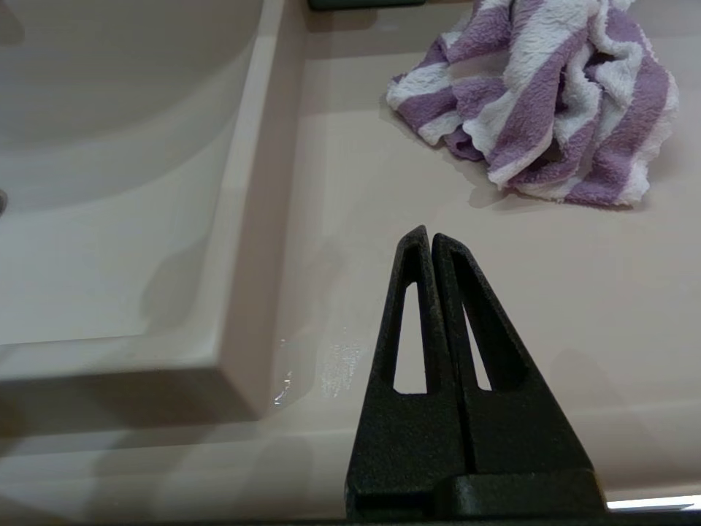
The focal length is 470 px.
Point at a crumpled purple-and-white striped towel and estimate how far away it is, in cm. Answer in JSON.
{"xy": [545, 109], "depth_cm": 24.1}
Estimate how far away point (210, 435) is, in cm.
21.3
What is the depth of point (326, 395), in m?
0.220
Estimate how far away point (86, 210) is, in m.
0.365
